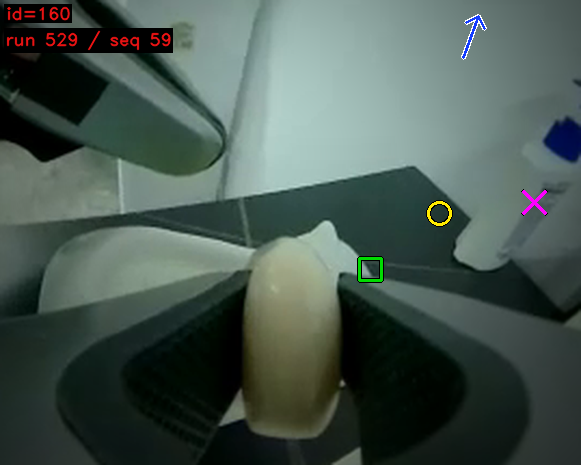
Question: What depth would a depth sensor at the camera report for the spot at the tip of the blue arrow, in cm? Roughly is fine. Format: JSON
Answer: {"answer_cm": 25}

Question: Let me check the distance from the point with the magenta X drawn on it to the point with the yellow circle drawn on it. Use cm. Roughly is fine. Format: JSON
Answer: {"answer_cm": 11}

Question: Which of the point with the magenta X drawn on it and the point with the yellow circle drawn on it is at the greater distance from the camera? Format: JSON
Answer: {"answer": "point with the yellow circle drawn on it"}

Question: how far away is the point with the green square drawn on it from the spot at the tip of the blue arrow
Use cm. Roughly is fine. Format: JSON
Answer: {"answer_cm": 26}

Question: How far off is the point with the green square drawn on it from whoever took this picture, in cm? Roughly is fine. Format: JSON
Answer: {"answer_cm": 24}

